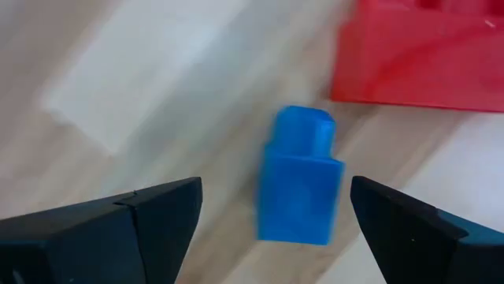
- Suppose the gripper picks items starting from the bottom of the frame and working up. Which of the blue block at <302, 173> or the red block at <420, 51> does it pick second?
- The red block.
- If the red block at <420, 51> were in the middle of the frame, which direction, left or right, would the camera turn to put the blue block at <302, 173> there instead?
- Left.
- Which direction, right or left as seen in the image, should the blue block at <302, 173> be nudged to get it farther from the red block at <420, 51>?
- Left.
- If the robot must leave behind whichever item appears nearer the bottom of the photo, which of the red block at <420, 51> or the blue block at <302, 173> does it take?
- The red block.
